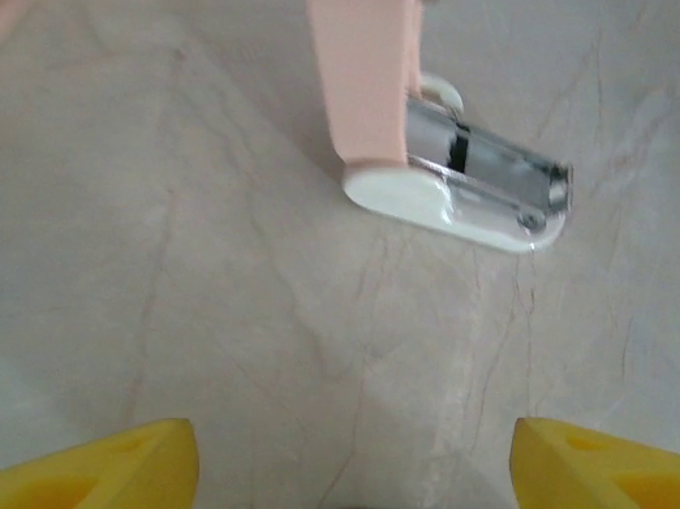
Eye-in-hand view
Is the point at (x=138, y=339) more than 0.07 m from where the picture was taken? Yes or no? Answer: Yes
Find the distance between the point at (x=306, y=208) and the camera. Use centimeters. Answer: It's roughly 13.0 cm from the lens.
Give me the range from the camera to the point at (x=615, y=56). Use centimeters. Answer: 17.6 cm, roughly.
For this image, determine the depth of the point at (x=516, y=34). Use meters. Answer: Looks like 0.164 m.
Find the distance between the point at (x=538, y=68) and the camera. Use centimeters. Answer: Around 16.4 cm.
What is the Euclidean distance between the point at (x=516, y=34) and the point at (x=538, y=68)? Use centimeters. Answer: Looks like 1.3 cm.
